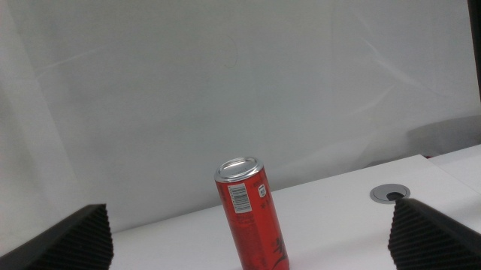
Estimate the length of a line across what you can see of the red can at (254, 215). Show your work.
True size ≈ 5.1 cm
Endpoints: (229, 222), (275, 210)
Size in the image = sqrt((275 - 229)^2 + (222 - 210)^2) = 48 px
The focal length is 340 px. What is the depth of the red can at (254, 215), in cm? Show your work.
Depth = focal length * true size / size in the image = 340 * 5.1 / 48 = 36.1 cm
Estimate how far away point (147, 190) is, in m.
0.602
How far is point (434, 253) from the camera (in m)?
0.095
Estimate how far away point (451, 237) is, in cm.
8.8
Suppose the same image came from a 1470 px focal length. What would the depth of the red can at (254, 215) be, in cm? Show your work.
Depth = focal length * true size / size in the image = 1470 * 5.1 / 48 = 156.2 cm
